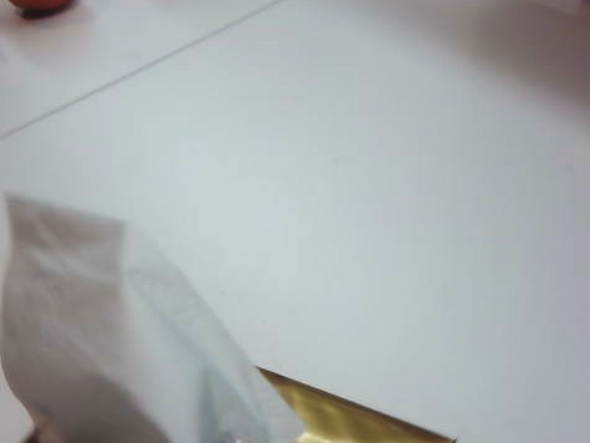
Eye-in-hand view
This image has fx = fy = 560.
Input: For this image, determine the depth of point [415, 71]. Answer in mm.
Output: I'd say 417 mm.
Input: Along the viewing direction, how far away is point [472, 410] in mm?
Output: 247 mm, roughly.
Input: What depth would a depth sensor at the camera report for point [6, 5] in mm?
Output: Looks like 557 mm.
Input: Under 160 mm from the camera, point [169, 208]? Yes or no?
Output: no
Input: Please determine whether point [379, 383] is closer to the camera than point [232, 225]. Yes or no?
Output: yes
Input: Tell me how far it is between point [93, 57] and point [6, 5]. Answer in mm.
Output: About 165 mm.
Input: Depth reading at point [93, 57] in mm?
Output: 473 mm.
